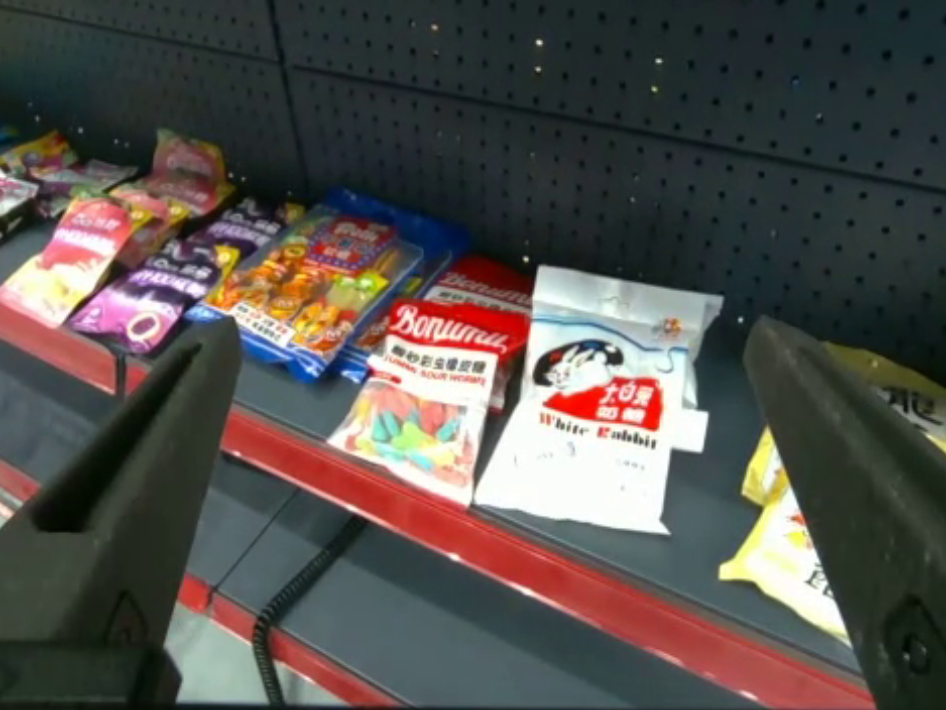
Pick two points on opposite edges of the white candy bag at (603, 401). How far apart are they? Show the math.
Actual size ~ 13.9 cm
Opposite edges: (523, 387), (704, 419)
Apparent size = sqrt((704 - 523)**2 + (419 - 387)**2) = 184 px
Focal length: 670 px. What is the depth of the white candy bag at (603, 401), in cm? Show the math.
Distance from the camera = focal length * actual size / apparent size = 670 * 13.9 / 184 = 50.6 cm
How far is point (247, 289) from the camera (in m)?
0.629
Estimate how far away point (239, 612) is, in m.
0.866
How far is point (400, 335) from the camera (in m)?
0.570
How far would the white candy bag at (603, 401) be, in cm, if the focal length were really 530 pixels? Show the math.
Distance from the camera = focal length * actual size / apparent size = 530 * 13.9 / 184 = 40.0 cm
